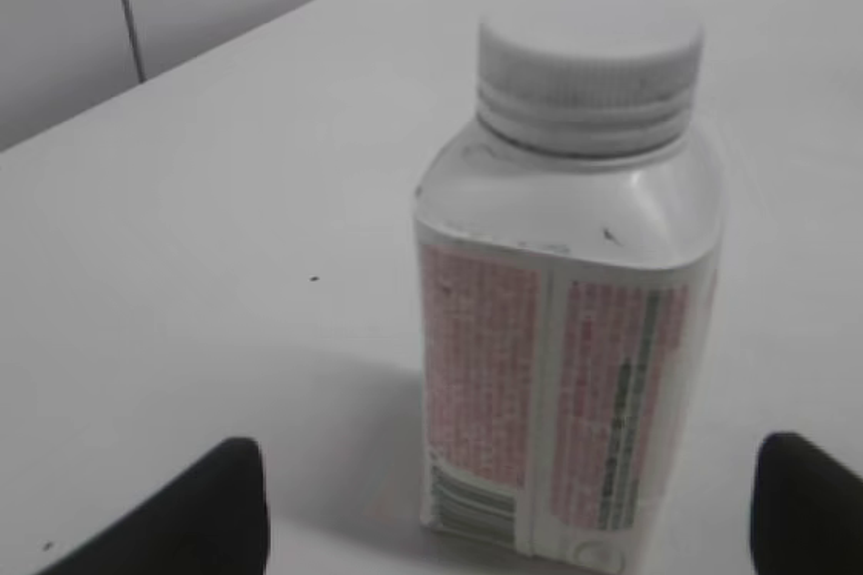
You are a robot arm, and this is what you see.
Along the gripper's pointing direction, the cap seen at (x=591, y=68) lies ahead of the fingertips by 40 millimeters.
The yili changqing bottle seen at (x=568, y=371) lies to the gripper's right.
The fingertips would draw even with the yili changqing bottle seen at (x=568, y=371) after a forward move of 37 millimeters.
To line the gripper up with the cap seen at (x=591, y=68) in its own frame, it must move 61 millimeters up.
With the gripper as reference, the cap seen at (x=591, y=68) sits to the right.
